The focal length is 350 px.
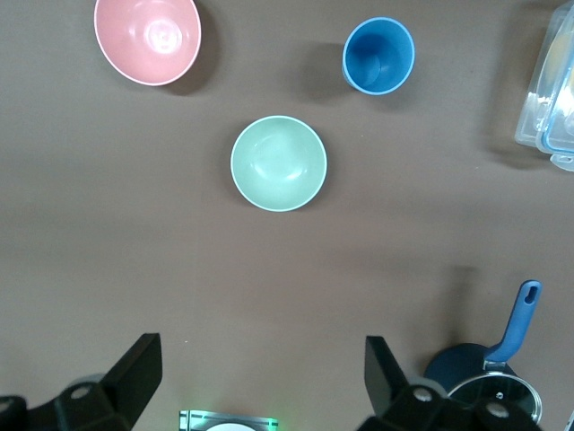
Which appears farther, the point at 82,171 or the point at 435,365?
the point at 435,365

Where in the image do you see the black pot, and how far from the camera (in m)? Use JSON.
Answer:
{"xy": [462, 364], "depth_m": 0.582}

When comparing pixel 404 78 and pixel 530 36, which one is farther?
pixel 530 36

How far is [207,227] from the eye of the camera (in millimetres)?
573

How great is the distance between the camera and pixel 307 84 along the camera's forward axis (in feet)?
1.673

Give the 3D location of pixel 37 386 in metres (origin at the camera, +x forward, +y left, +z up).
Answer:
(0.667, 0.488, -0.328)

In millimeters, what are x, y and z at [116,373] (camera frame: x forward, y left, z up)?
(116, 58, -53)

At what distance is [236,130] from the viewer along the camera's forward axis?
1.737 ft

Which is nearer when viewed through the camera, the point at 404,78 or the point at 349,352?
the point at 404,78

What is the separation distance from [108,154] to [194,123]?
0.147 metres

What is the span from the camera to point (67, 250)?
0.585 m

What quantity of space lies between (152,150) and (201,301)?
0.881ft

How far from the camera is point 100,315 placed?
0.621m

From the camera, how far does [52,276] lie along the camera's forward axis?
0.599 m

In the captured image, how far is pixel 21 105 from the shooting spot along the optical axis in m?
0.519

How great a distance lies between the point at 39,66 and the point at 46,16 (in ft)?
0.227

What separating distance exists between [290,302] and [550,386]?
0.528 m

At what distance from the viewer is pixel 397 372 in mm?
119
